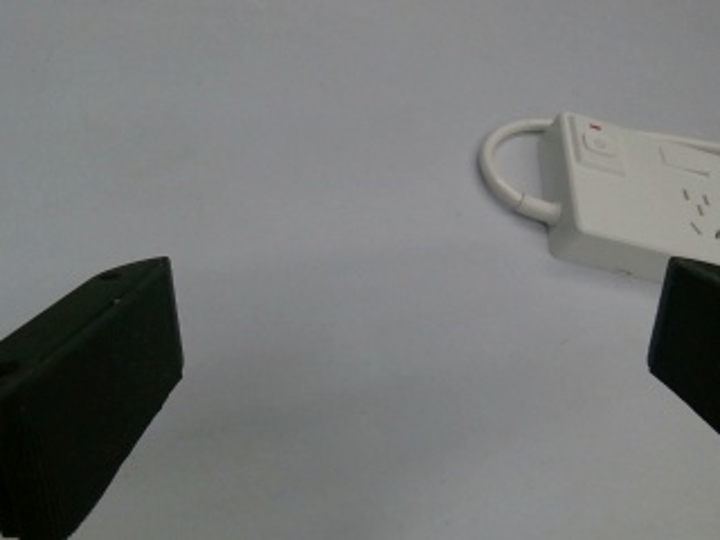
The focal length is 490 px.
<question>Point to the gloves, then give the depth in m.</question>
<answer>I don't see any gloves in this image.</answer>
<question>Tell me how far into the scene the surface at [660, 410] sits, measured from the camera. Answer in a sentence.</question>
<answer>The surface at [660, 410] is at a depth of 0.213 meters.</answer>
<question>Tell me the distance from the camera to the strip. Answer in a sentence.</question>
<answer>The z-distance from the camera to the strip is 0.250 meters.</answer>
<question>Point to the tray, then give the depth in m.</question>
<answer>I can't spot any tray.</answer>
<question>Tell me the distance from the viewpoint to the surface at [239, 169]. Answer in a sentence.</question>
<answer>From the lens, the surface at [239, 169] is about 0.230 meters away.</answer>
